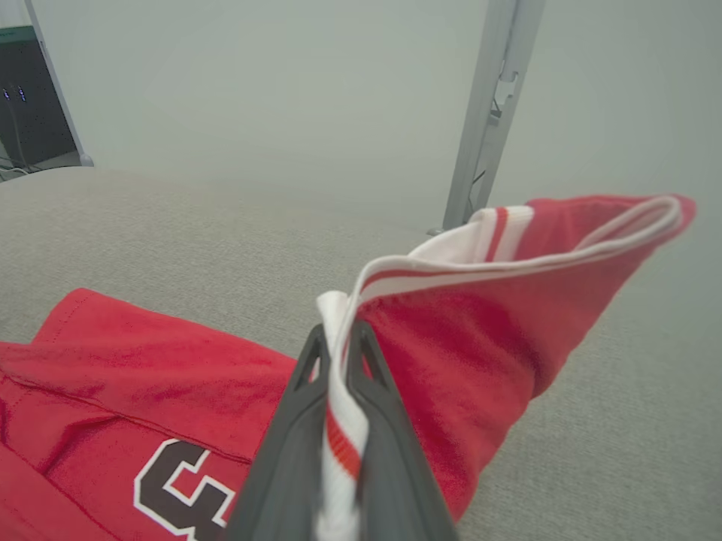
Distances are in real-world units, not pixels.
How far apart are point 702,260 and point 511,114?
391mm

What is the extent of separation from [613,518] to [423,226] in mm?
625

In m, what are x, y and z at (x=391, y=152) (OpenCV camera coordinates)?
(0.055, -0.222, 0.720)

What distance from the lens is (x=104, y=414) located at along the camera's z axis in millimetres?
186

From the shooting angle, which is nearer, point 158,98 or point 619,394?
point 619,394

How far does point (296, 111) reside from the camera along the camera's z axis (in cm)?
73.6

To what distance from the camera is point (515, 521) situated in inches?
7.04

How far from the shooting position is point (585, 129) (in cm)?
60.9

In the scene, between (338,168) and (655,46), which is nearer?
(655,46)

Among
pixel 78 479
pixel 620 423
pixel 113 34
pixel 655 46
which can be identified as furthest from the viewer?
pixel 113 34

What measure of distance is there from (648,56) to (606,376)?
20.26 inches

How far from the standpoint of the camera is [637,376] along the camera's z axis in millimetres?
268

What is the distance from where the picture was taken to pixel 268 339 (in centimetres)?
27.4

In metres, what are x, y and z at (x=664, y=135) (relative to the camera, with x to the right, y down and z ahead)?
(0.446, -0.198, 0.576)

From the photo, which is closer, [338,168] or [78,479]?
[78,479]

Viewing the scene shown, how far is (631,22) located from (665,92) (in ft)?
0.355

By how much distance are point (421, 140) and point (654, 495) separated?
617mm

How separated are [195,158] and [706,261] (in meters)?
1.001

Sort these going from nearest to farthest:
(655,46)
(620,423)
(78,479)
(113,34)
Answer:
(78,479) < (620,423) < (655,46) < (113,34)

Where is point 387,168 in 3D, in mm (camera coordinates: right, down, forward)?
(49, -197, 737)

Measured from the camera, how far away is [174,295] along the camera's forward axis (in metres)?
0.322

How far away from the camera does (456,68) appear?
0.629 m

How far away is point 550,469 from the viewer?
0.665ft
